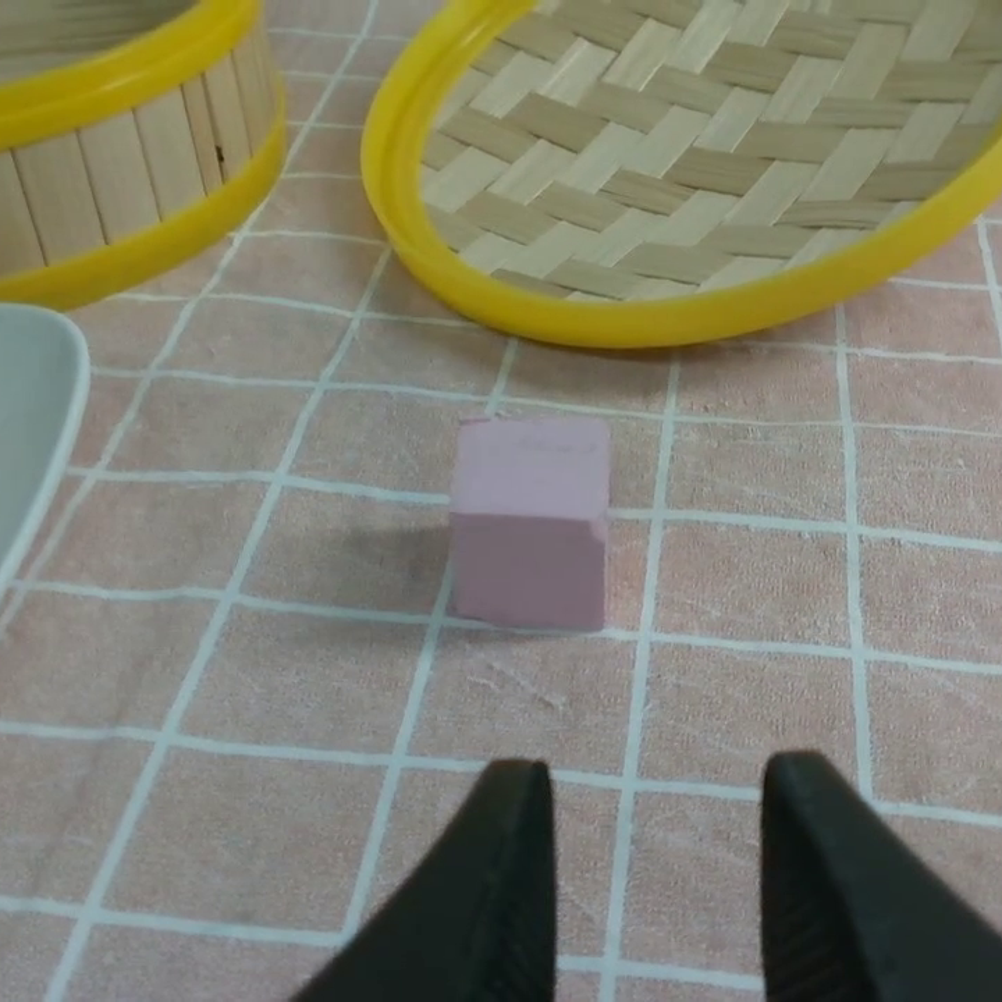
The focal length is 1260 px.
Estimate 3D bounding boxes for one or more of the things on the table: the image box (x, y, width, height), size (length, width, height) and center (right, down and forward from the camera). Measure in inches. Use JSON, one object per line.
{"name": "pink block", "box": [451, 419, 159, 211], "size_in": [1.3, 1.3, 1.4], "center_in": [0.3, 0.2, 11.3]}

